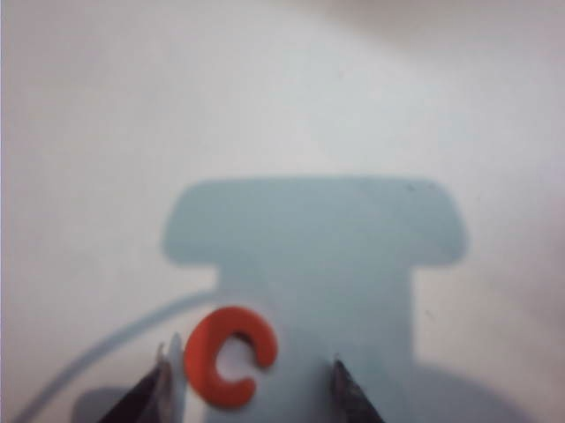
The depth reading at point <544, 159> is 10.9 centimetres.
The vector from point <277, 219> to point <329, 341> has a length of 3.5 centimetres.
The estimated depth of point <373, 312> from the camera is 10.6 centimetres.
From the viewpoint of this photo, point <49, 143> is 12.3 centimetres away.
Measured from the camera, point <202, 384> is 10.3 centimetres away.
